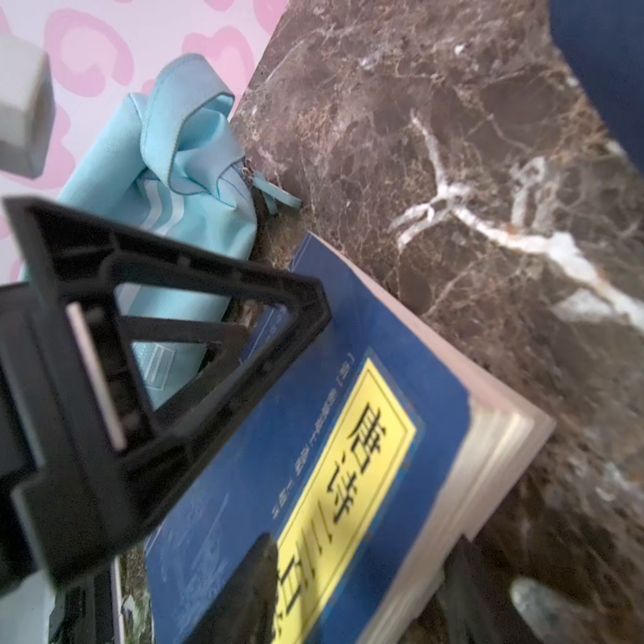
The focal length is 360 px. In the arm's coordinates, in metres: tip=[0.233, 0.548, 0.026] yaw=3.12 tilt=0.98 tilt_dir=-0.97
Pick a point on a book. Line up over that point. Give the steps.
Book: pixel (385, 446)
Going straight down, the gripper lands at: (356, 528)
Error right in the image ≈ 0.009 m
Error up in the image ≈ 0.019 m
Image right, in the arm's axes = (cos(yaw), sin(yaw)) = (cos(3.12), sin(3.12)) = (-1.000, 0.022)
Image up, in the arm's axes = (-sin(yaw), cos(yaw)) = (-0.022, -1.000)
Move = error right × image right + error up × image up = 0.009 × (-1.000, 0.022) + 0.019 × (-0.022, -1.000) = (-0.009, -0.019) m
New position = tip + move = (0.233, 0.548) + (-0.009, -0.019) = (0.224, 0.529) m
Length of the move = √((-0.009)² + (-0.019)²) = 0.021 m
Lined up before the move (within 0.02 m)? 0.021 ≥ 0.02, so no
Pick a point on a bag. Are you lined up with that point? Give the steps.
Bag: pixel (156, 177)
Going straight down, the gripper lands at: (356, 528)
Error right in the image ≈ -0.118 m
Error up in the image ≈ 0.144 m
Image right, in the arm's axes = (cos(yaw), sin(yaw)) = (cos(3.12), sin(3.12)) = (-1.000, 0.022)
Image up, in the arm's axes = (-sin(yaw), cos(yaw)) = (-0.022, -1.000)
Move = error right × image right + error up × image up = -0.118 × (-1.000, 0.022) + 0.144 × (-0.022, -1.000) = (0.115, -0.147) m
New position = tip + move = (0.233, 0.548) + (0.115, -0.147) = (0.348, 0.401) m
Length of the move = √(0.115² + (-0.147)²) = 0.187 m
Lined up (within 0.02 m)? 0.187 ≥ 0.02, so no
